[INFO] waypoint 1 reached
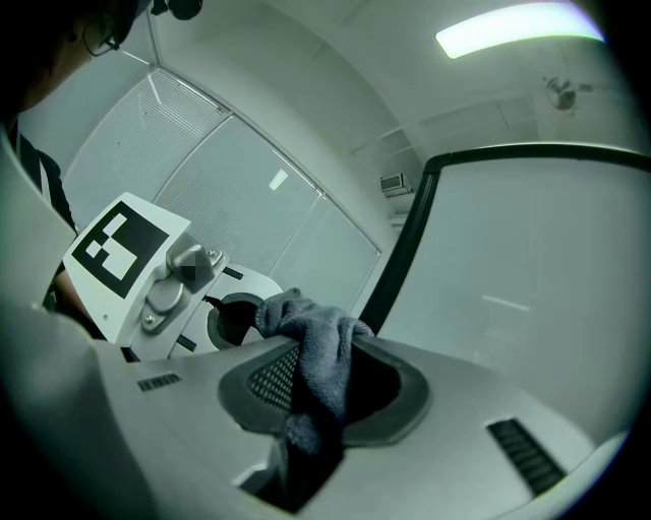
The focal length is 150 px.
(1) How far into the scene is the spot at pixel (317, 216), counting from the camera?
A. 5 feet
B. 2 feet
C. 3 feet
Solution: A.
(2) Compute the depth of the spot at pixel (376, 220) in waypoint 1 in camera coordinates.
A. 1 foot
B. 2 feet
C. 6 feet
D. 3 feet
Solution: C.
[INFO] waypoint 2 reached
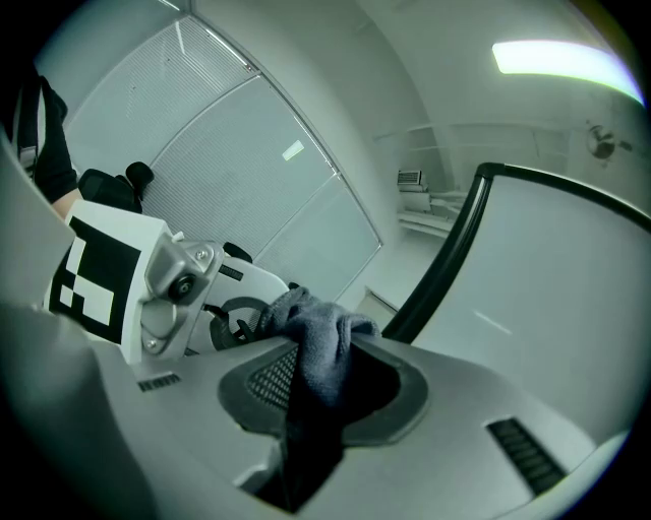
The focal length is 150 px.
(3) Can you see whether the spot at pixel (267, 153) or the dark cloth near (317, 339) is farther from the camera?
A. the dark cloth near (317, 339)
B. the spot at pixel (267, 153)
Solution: B.
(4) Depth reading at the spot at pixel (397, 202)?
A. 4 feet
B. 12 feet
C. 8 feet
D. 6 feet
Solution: D.
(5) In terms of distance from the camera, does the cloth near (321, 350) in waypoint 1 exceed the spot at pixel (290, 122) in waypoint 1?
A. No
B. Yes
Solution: A.
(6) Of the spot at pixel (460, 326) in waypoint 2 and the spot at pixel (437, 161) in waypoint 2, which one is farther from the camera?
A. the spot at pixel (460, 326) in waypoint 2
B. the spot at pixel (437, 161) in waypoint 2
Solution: B.
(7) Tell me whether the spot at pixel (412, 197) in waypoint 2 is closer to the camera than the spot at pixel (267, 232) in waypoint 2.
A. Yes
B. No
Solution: B.
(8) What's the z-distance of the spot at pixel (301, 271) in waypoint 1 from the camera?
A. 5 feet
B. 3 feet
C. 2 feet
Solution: A.
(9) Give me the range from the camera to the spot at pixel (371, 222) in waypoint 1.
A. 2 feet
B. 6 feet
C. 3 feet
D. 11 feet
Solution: B.
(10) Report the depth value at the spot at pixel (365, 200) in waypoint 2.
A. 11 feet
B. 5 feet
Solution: B.
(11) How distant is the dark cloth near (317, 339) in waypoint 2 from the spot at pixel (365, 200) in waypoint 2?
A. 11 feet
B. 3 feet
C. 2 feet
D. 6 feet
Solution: D.
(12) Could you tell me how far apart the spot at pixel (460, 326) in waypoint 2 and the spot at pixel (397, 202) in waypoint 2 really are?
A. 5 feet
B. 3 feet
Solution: A.
